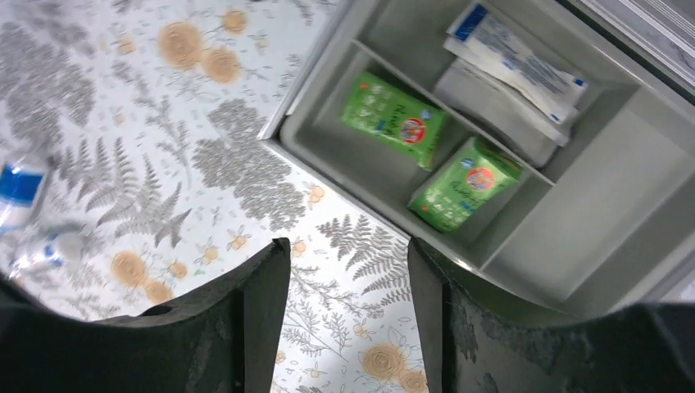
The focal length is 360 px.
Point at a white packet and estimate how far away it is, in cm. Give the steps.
Pixel: (483, 42)
Edges: (455, 21), (576, 103)
Apparent span = √((576 - 455)² + (103 - 21)²) = 146 px
True span ≈ 8.4 cm
Depth = focal length · true span / apparent span = 360 · 8.4 / 146 = 20.7 cm
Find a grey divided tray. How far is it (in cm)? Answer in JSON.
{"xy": [575, 239], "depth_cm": 24.2}
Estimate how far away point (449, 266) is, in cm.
10.5
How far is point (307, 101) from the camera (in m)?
0.202
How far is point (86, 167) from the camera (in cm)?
35.4
